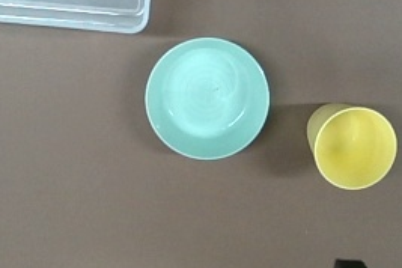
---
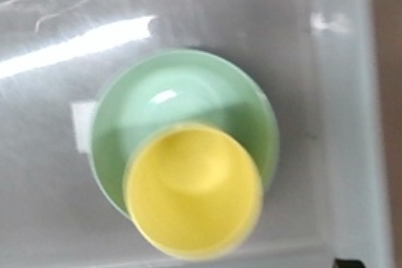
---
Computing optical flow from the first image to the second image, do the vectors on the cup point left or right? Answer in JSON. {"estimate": "left"}
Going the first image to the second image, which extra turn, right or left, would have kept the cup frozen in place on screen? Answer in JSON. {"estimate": "left"}
